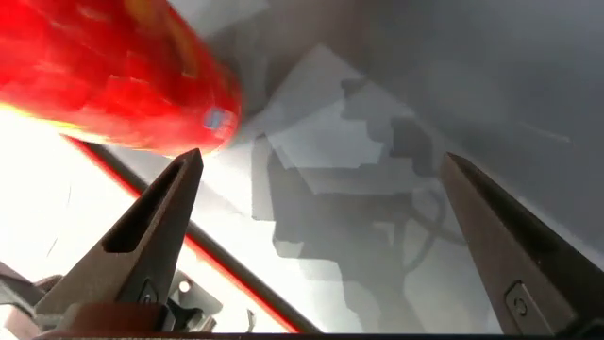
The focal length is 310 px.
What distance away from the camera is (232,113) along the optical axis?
0.202 meters

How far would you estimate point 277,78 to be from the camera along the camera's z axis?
0.213 meters

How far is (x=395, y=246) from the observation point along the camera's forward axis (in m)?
0.201

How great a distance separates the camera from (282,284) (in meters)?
0.200

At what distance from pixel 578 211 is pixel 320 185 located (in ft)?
0.554

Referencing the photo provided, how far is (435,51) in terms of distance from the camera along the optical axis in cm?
21.2

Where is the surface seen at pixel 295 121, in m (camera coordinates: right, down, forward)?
(-0.003, -0.032, 0.210)

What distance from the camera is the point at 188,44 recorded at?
0.133 metres

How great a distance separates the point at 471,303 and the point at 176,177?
0.196 metres

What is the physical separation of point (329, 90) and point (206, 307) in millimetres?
166

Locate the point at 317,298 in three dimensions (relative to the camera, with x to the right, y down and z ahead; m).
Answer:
(0.011, 0.084, 0.198)

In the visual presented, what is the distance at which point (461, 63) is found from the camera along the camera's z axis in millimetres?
211

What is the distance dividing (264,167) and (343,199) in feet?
0.184

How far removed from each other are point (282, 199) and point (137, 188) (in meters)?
0.100

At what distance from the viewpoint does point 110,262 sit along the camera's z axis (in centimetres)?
7.3

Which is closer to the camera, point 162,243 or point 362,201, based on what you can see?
point 162,243

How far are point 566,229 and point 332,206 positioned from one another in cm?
15.3

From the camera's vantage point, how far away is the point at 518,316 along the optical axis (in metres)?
0.080

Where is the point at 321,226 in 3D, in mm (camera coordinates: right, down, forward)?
(13, 38, 203)

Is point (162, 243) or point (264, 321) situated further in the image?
point (264, 321)
